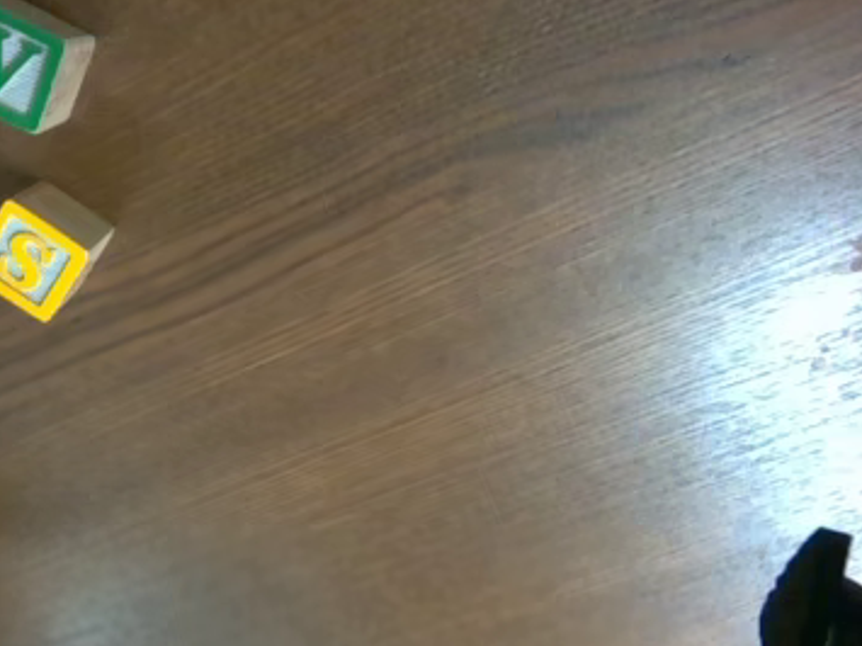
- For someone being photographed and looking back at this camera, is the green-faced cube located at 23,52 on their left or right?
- Right
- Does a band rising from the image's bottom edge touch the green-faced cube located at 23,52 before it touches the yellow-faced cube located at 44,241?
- No
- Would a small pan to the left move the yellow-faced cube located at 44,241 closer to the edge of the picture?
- No
